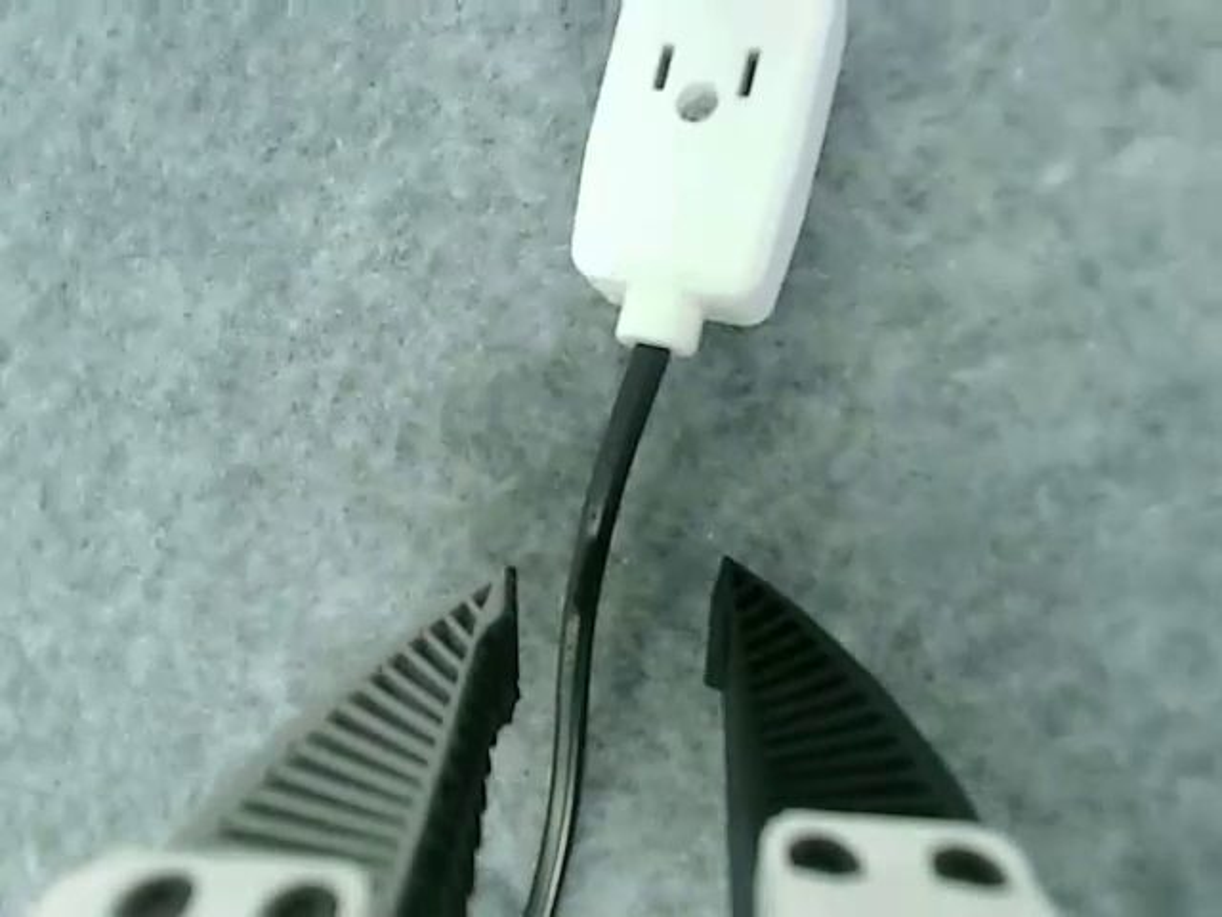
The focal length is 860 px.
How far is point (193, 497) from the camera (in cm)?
16.6
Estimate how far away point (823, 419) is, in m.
0.129
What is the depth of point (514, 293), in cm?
14.8
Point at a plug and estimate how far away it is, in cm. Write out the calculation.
Location: (715, 96)
Edges: (588, 137), (809, 189)
Size in pixels = √((809 - 588)² + (189 - 137)²) = 227 px
True size ≈ 3.2 cm
Distance from the camera = focal length · true size / size in pixels = 860 · 3.2 / 227 = 12.1 cm
